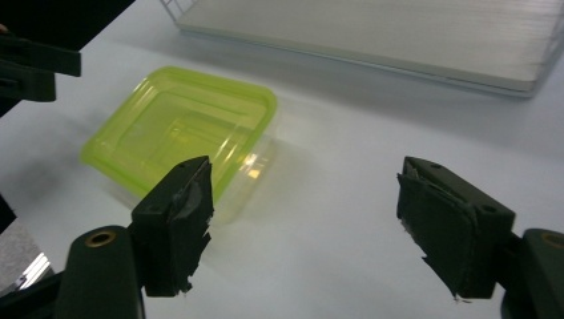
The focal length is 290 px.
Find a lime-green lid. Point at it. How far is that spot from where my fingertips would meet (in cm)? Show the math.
Where the fingertips would meet: pixel (304, 176), depth ≈ 11.2 cm
Lime-green lid: pixel (193, 114), depth ≈ 29.3 cm
Forward = object depth - fingertip depth = 29.3 - 11.2 = 18.1 cm
Right of the fingertips ≈ -9.8 cm
Down from the fingertips ≈ -5.1 cm
Straight-line distance = √(forward² + right² + down²) = √(18.1² + (-9.8)² + (-5.1)²) = 21.2 cm
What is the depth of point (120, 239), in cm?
6.5
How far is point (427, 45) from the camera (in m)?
0.233
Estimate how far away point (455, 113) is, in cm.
21.1
